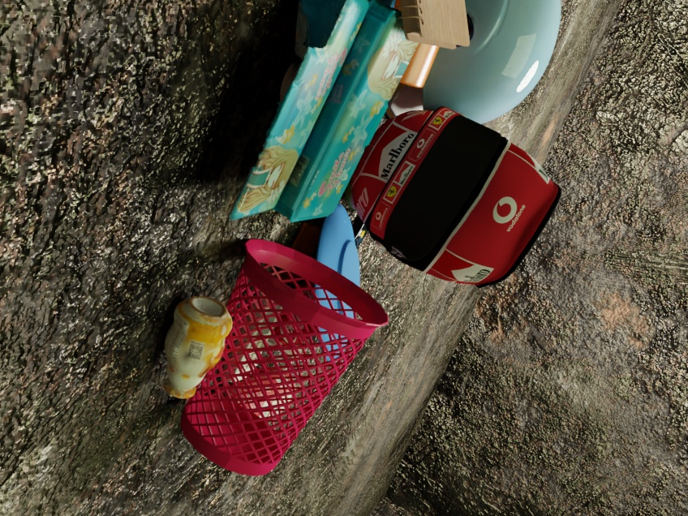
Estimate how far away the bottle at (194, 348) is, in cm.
79.2
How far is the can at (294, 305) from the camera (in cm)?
105.3
